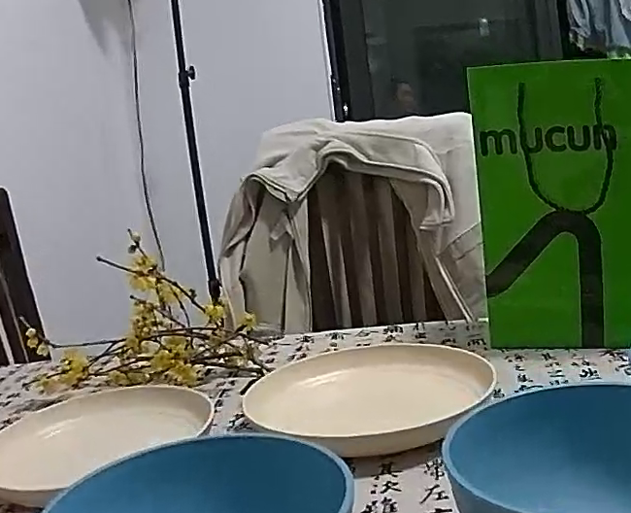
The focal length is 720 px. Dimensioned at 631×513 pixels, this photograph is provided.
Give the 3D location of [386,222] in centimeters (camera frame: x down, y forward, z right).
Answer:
(-7.0, 145.6, 14.2)

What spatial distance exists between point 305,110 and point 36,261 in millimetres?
917

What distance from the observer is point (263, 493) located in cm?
36.9

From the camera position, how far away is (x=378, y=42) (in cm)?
220.2

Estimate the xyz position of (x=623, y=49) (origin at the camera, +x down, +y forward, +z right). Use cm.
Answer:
(-83.4, 251.7, 114.7)

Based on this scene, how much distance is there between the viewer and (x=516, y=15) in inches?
83.61

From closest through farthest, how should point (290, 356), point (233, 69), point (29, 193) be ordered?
point (290, 356)
point (29, 193)
point (233, 69)

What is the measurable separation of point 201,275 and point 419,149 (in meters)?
0.897

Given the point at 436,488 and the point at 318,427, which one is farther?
the point at 318,427

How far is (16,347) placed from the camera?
53.90 inches

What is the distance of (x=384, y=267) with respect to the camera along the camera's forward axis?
57.82 inches

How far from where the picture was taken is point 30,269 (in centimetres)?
154.2

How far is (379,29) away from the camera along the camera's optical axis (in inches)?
86.35

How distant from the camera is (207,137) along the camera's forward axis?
2.018 m

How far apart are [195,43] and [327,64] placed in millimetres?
402

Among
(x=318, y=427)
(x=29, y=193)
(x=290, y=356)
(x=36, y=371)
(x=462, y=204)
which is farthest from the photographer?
(x=29, y=193)

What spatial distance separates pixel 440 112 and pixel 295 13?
21.53 inches

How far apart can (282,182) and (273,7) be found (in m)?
0.881

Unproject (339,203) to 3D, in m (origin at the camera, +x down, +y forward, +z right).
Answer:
(-0.108, 1.474, 0.047)

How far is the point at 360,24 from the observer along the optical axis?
217.0 centimetres

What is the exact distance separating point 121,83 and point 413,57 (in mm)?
894

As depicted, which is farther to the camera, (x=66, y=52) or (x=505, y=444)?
(x=66, y=52)
